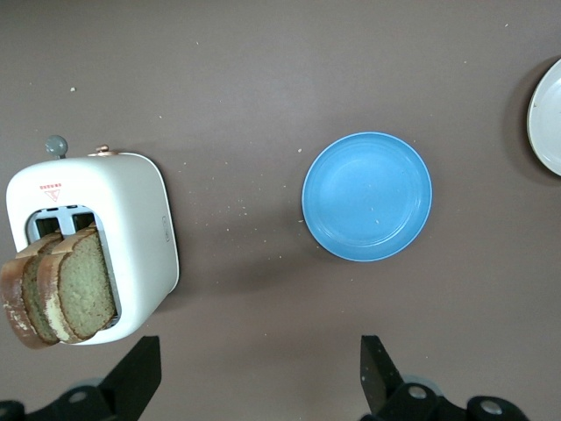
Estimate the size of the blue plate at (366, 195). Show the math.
Actual size: about 19.8 cm
Edge pixels: (302, 196), (431, 196)
Size in the image = 431 - 302 = 129 px
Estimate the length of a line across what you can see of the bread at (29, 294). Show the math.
Actual size: about 10.1 cm
Edge pixels: (28, 345), (31, 244)
Size in the image = sqrt((31 - 28)^2 + (345 - 244)^2) = 101 px
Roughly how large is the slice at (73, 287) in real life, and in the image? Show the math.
Actual size: about 10.3 cm
Edge pixels: (63, 242), (86, 339)
Size in the image = sqrt((86 - 63)^2 + (339 - 242)^2) = 100 px
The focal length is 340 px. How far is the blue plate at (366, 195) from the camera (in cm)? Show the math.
Distance = focal length * actual size / size in the image = 340 * 19.8 / 129 = 52.2 cm
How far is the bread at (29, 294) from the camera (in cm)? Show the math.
Distance = focal length * actual size / size in the image = 340 * 10.1 / 101 = 34.0 cm
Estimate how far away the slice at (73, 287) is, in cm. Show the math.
Distance = focal length * actual size / size in the image = 340 * 10.3 / 100 = 35.0 cm
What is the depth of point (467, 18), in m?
0.490
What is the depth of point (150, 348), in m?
0.138
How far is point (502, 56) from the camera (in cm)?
50.0
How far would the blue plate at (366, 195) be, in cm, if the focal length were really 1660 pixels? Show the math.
Distance = focal length * actual size / size in the image = 1660 * 19.8 / 129 = 254.8 cm
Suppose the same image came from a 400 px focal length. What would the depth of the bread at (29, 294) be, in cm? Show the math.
Distance = focal length * actual size / size in the image = 400 * 10.1 / 101 = 40.0 cm
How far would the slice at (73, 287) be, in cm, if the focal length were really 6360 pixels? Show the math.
Distance = focal length * actual size / size in the image = 6360 * 10.3 / 100 = 655.1 cm
